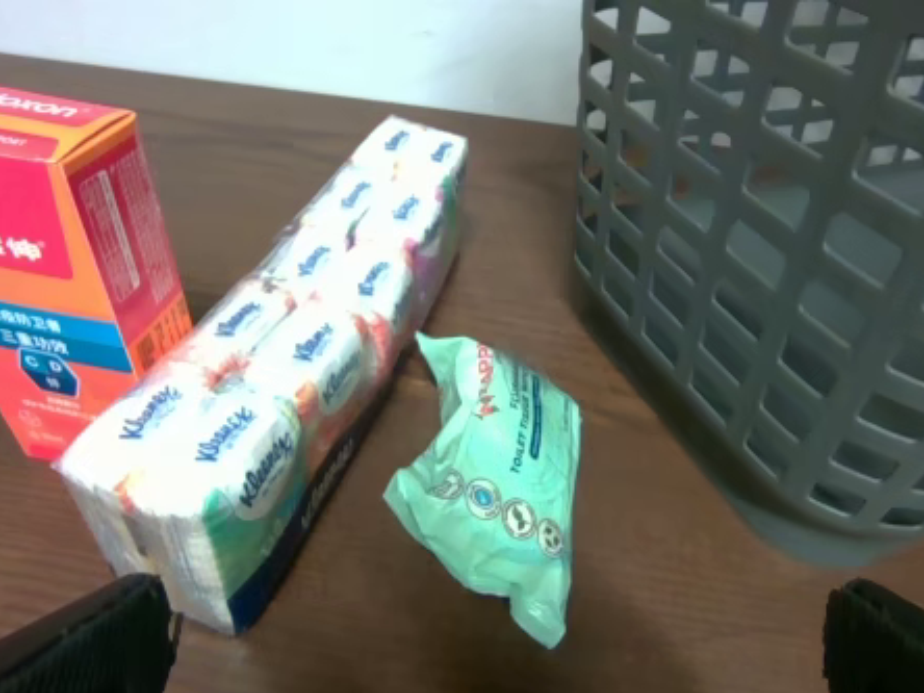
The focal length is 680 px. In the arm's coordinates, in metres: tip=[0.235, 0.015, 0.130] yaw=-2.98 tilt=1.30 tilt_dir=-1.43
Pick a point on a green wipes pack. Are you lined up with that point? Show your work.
Green wipes pack: pixel (494, 479)
Spot straight below the gripper: below the image
Error right in the image: about 0.008 m
Error up in the image: about 0.102 m
Image right, in the arm's axes = (cos(yaw), sin(yaw)) = (cos(-2.98), sin(-2.98)) = (-0.987, -0.161)
Image up, in the arm's axes = (-sin(yaw), cos(yaw)) = (0.161, -0.987)
Move = error right * image right + error up * image up = 0.008 * (-0.987, -0.161) + 0.102 * (0.161, -0.987) = (0.009, -0.102) m
Target = tip + move = (0.235, 0.015) + (0.009, -0.102) = (0.244, -0.087) m
Length of the move = sqrt(0.009^2 + (-0.102)^2) = 0.102 m
Lined up (within 0.02 m)? 0.102 >= 0.02, so no
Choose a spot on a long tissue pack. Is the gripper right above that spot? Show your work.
Long tissue pack: pixel (277, 417)
Spot straight below the gripper: below the image
Error right in the image: about -0.066 m
Error up in the image: about 0.109 m
Image right, in the arm's axes = (cos(yaw), sin(yaw)) = (cos(-2.98), sin(-2.98)) = (-0.987, -0.161)
Image up, in the arm's axes = (-sin(yaw), cos(yaw)) = (0.161, -0.987)
Move = error right * image right + error up * image up = -0.066 * (-0.987, -0.161) + 0.109 * (0.161, -0.987) = (0.083, -0.097) m
Target = tip + move = (0.235, 0.015) + (0.083, -0.097) = (0.318, -0.082) m
Length of the move = sqrt(0.083^2 + (-0.097)^2) = 0.128 m
Lined up (within 0.02 m)? 0.128 >= 0.02, so no
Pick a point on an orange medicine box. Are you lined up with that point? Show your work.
Orange medicine box: pixel (15, 248)
Spot straight below the gripper: below the image
Error right in the image: about -0.145 m
Error up in the image: about 0.129 m
Image right, in the arm's axes = (cos(yaw), sin(yaw)) = (cos(-2.98), sin(-2.98)) = (-0.987, -0.161)
Image up, in the arm's axes = (-sin(yaw), cos(yaw)) = (0.161, -0.987)
Move = error right * image right + error up * image up = -0.145 * (-0.987, -0.161) + 0.129 * (0.161, -0.987) = (0.164, -0.104) m
Target = tip + move = (0.235, 0.015) + (0.164, -0.104) = (0.399, -0.089) m
Length of the move = sqrt(0.164^2 + (-0.104)^2) = 0.194 m
Lined up (within 0.02 m)? 0.194 >= 0.02, so no
